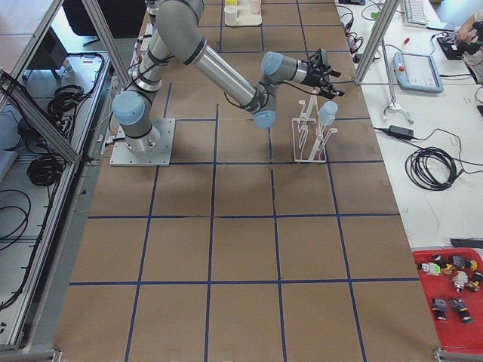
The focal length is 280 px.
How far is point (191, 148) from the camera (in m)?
1.221
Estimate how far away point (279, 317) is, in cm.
89.3
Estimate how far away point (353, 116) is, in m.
1.299
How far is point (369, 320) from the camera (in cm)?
88.3
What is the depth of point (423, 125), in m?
1.366
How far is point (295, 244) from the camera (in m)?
1.005
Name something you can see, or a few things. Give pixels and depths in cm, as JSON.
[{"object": "pale green plastic cup", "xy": [230, 13], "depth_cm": 159.7}, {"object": "blue plastic cup", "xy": [327, 112], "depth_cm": 112.1}, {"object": "white keyboard", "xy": [419, 15], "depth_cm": 176.7}, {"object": "red parts tray", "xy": [452, 277], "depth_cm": 100.1}, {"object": "teach pendant tablet", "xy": [414, 72], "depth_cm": 151.7}, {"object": "grey claw tool", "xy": [392, 106], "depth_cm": 140.7}]
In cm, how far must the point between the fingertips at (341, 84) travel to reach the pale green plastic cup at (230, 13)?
90.8
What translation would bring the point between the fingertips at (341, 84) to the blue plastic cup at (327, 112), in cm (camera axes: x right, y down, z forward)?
-3.3, 9.3, 6.0
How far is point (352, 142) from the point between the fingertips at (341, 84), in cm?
28.0
